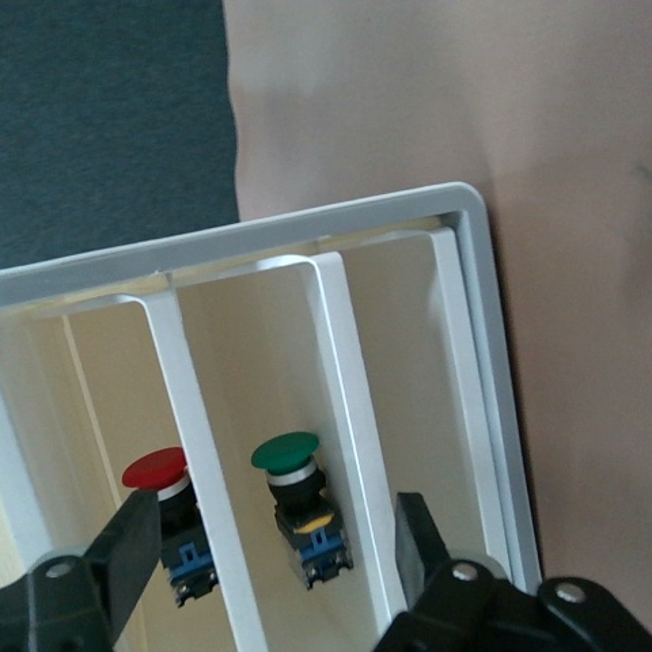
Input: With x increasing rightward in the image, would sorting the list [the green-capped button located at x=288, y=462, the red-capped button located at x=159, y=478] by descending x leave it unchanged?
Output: yes
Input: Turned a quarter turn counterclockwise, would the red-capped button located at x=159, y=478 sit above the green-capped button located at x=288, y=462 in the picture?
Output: no
